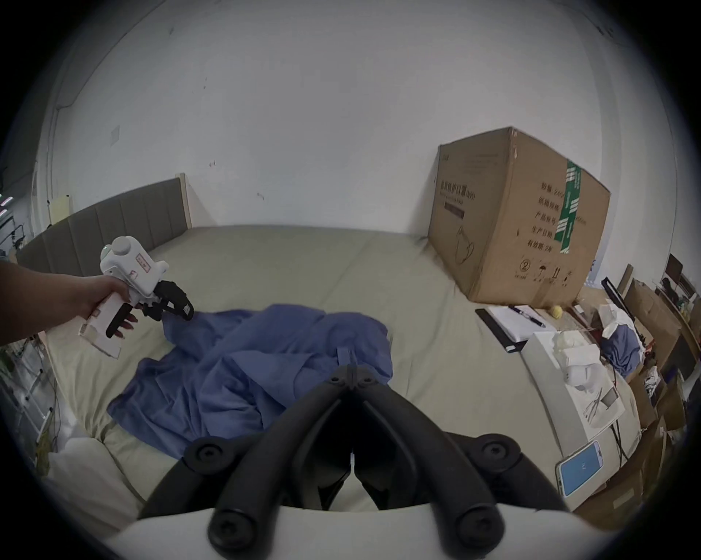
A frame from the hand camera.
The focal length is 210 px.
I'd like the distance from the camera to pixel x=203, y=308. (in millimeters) Around 432 mm.
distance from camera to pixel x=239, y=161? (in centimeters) Maybe 93.0 cm.
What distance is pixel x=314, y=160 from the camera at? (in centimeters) 92.3 cm or so.
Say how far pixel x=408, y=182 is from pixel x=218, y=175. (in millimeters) Around 1080 mm, point to point.
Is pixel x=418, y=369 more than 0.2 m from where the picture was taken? Yes.
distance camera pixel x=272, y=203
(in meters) I'd estimate 1.049 m.
